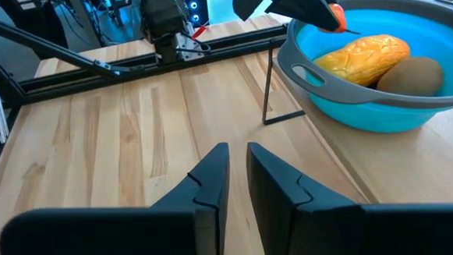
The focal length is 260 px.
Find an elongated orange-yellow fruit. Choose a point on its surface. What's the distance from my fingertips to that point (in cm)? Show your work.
Where the fingertips would meet: at (242, 156), depth ≈ 10.9 cm
Elongated orange-yellow fruit: at (361, 62), depth ≈ 28.3 cm
Forward = object depth − fingertip depth = 28.3 − 10.9 = 17.4 cm
Right of the fingertips ≈ 15.0 cm
Down from the fingertips ≈ -7.5 cm
Total distance = √(forward² + right² + down²) = √(17.4² + 15.0² + (-7.5)²) = 24.2 cm
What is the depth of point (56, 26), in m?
1.630
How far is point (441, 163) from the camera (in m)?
0.242
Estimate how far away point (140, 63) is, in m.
0.645
